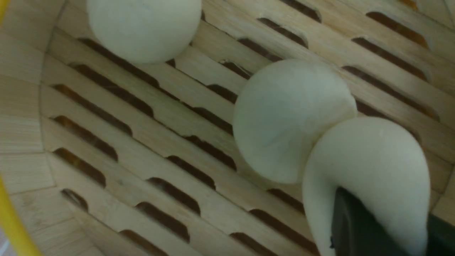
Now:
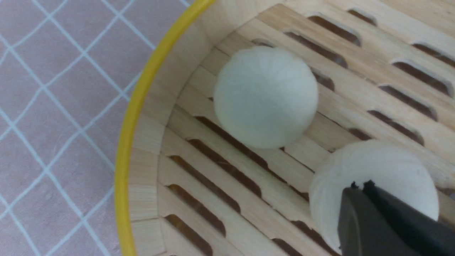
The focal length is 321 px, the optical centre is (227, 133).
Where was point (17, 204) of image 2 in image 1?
out of view
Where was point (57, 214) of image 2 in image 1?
out of view
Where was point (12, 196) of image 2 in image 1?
out of view
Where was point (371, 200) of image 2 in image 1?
on the gripper
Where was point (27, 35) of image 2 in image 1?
out of view
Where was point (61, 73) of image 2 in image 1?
out of view
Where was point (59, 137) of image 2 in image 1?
out of view
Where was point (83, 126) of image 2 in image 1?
out of view
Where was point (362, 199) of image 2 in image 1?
on the gripper
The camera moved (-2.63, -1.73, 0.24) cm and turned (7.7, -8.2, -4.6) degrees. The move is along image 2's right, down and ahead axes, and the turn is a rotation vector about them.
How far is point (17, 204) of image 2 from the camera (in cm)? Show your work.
Same point in image 1: out of view, so can't triangulate
Estimated depth ~ 20.8 cm
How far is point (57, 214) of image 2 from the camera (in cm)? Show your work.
Same point in image 1: out of view, so can't triangulate
Estimated depth ~ 20.1 cm
